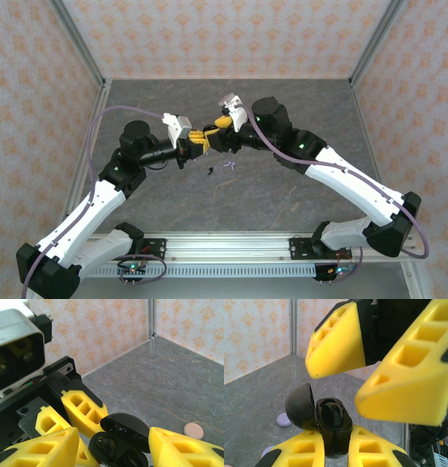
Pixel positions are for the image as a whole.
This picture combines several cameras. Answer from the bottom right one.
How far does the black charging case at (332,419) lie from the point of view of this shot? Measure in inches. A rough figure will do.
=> approx. 3 inches
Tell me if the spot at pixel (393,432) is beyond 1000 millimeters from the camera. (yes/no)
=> no
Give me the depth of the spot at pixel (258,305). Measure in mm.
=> approx. 594 millimeters
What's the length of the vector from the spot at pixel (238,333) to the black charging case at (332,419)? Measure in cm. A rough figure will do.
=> approx. 66 centimeters
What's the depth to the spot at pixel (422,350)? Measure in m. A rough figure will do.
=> approx. 0.05 meters
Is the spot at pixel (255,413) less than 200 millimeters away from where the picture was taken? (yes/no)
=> no
